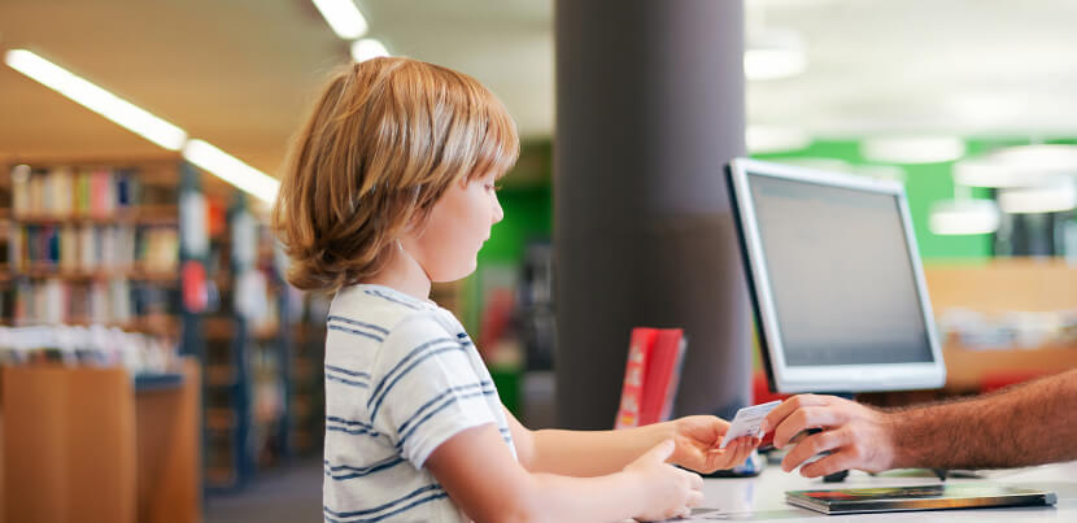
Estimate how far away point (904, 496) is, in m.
1.109
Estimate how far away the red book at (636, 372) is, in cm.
140.5
